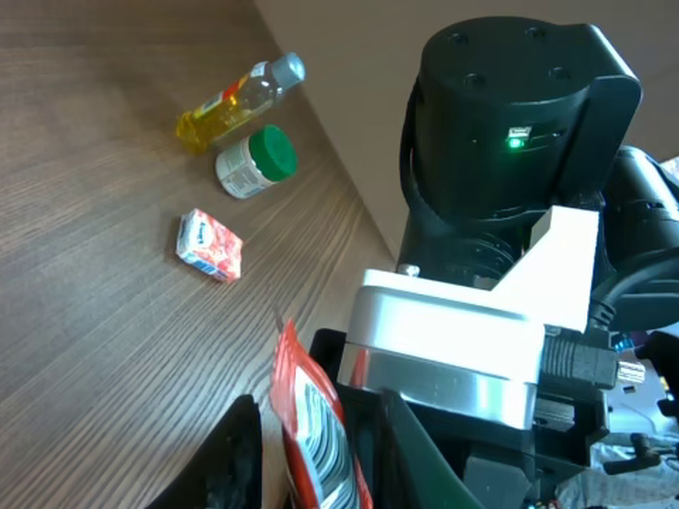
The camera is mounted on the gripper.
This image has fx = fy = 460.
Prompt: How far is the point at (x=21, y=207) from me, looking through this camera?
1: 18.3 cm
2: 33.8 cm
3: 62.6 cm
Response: 2: 33.8 cm

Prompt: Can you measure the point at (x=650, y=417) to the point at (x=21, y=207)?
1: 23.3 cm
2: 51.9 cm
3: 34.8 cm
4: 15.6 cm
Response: 2: 51.9 cm

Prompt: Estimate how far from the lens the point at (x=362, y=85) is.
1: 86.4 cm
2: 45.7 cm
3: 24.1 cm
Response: 1: 86.4 cm

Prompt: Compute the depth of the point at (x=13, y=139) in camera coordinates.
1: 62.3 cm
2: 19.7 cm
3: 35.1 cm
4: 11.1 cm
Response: 3: 35.1 cm

